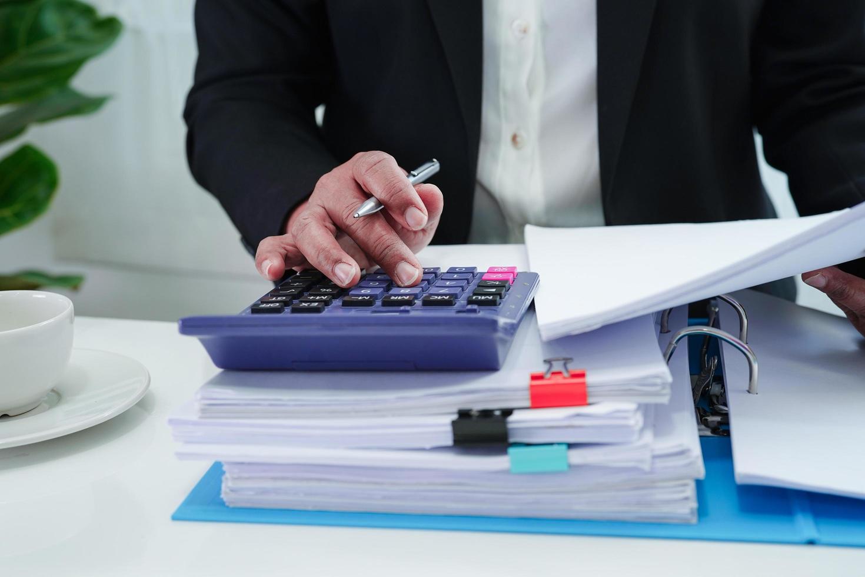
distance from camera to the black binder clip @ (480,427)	49 cm
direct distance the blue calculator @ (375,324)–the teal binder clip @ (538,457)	9 cm
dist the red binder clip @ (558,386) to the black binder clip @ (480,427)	4 cm
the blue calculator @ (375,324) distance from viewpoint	50 cm
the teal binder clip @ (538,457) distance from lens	49 cm
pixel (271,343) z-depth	52 cm
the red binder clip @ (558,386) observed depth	49 cm
